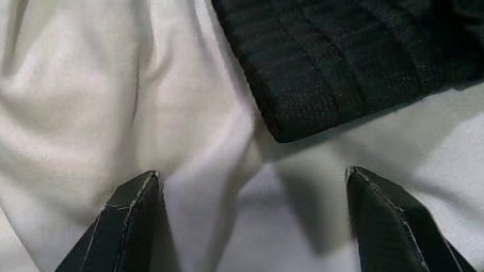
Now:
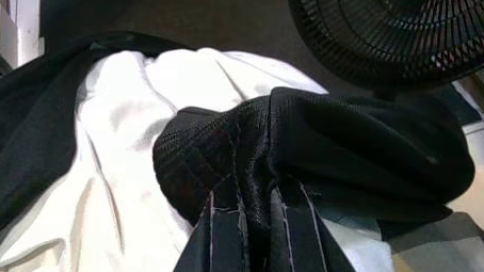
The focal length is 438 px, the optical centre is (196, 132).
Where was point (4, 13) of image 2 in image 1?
out of view
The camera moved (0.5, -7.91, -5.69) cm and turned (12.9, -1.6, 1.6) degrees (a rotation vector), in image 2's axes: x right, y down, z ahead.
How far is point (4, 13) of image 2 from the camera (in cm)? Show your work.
In image 1: out of view, so can't triangulate
Estimated depth ≈ 120.1 cm
